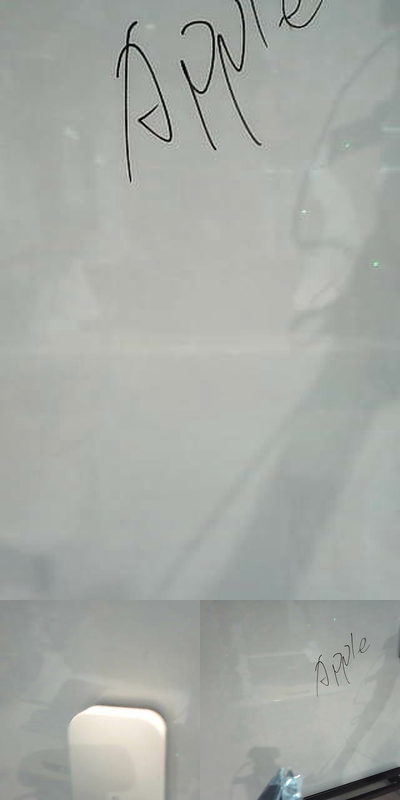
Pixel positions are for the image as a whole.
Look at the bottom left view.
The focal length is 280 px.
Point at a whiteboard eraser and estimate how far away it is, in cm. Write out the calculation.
Position in the image: (119, 771)
Opposite edges: (71, 784), (164, 785)
Span in pixels = √((164 - 71)² + (785 - 784)²) = 93 px
Actual span ≈ 6.3 cm
Depth = focal length × actual span / span in pixels = 280 × 6.3 / 93 = 19.0 cm
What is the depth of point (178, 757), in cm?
19.1
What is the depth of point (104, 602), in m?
0.165
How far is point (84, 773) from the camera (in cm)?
18.5
